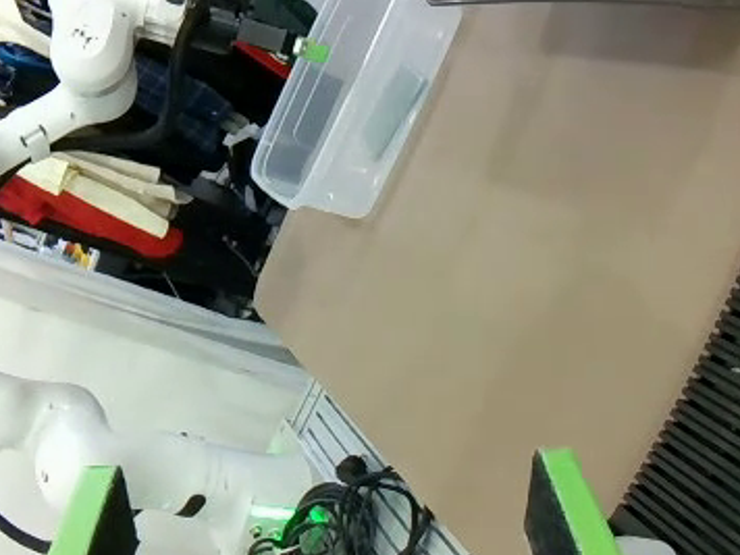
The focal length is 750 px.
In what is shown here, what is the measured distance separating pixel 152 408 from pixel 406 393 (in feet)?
4.89

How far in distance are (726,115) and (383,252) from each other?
17.23 inches

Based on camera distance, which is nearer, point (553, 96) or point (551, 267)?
point (551, 267)

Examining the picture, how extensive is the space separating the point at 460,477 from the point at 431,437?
60 mm

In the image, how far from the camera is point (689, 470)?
429 millimetres

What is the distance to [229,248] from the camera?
2439 millimetres

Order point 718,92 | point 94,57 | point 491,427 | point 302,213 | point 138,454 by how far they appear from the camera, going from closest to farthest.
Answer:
point 718,92
point 491,427
point 94,57
point 138,454
point 302,213

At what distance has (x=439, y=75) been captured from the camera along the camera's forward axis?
0.87 metres

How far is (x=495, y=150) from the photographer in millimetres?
737

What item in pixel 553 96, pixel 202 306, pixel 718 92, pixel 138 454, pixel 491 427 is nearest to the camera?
pixel 718 92

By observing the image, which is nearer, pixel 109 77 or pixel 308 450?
pixel 109 77

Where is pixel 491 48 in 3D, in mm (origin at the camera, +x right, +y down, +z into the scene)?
(137, -251, 796)

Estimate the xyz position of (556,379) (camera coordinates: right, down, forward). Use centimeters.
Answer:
(14.7, 8.0, 57.5)

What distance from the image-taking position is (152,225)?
2.05 metres

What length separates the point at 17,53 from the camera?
1793mm

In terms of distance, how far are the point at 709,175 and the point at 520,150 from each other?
0.750ft

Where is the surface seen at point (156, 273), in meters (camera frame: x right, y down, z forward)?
(-0.708, -0.012, 2.429)

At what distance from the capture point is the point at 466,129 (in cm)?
79.4

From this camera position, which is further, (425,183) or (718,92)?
(425,183)

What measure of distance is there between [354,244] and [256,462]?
35.9 cm

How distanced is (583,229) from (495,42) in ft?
0.97

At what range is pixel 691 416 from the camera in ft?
1.45

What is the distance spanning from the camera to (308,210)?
1.05 m
